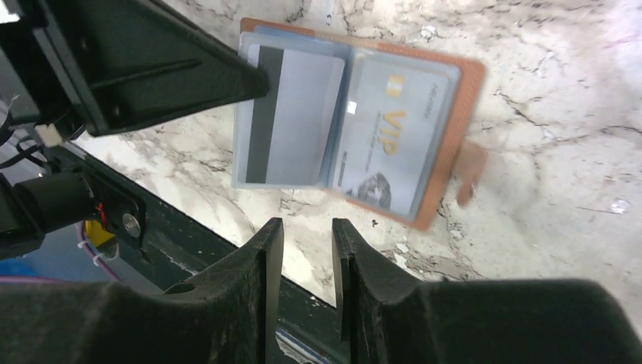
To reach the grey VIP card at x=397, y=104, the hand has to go right.
